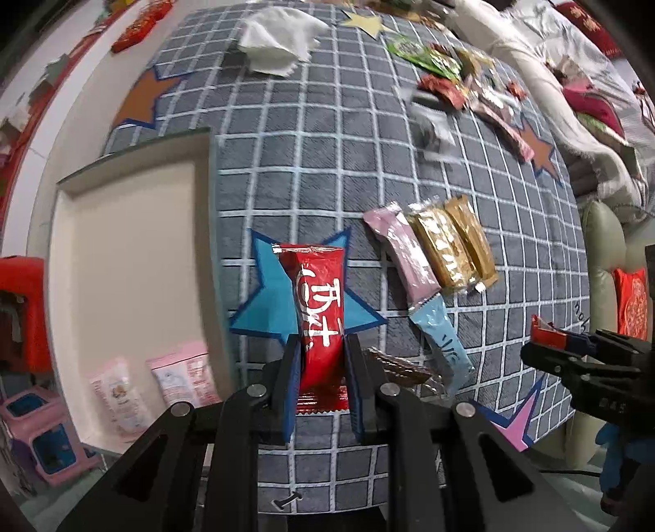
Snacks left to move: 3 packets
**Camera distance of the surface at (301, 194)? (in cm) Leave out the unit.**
22.1

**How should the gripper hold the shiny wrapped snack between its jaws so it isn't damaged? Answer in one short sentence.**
Grip it gently by its sides so the wrapper and its contents aren't crushed.

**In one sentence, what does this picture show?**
A black gripper is at a red wrapped snack on a grey checked cloth with star shapes, with more wrapped snacks around and a pale tray holding two packets on the left.

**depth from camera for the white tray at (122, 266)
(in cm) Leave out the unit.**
19.0

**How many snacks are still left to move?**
3 packets

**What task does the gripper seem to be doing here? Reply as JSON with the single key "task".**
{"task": "picking up wrapped snacks, likely to place them in the tray"}

